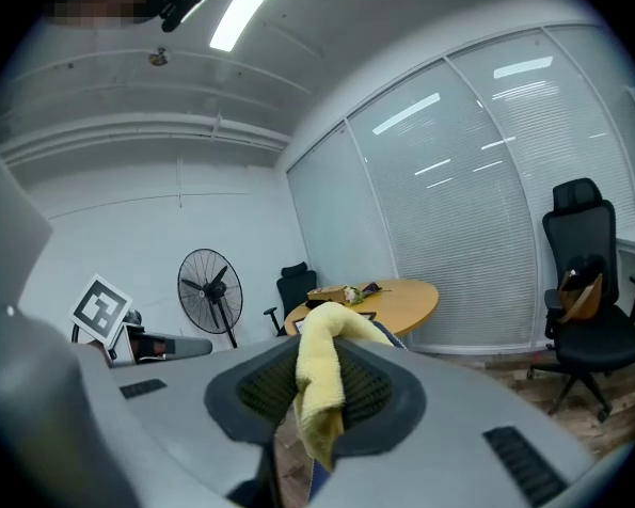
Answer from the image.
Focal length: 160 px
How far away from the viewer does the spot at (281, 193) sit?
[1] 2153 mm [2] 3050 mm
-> 1
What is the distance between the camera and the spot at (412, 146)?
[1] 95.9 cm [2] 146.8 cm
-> 1
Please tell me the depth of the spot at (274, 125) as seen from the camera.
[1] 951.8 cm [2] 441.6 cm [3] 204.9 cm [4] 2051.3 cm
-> 3
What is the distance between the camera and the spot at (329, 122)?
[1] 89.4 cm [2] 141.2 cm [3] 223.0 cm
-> 2
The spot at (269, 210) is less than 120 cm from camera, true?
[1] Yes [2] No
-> 2
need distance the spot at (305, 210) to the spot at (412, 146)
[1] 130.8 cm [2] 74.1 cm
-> 1
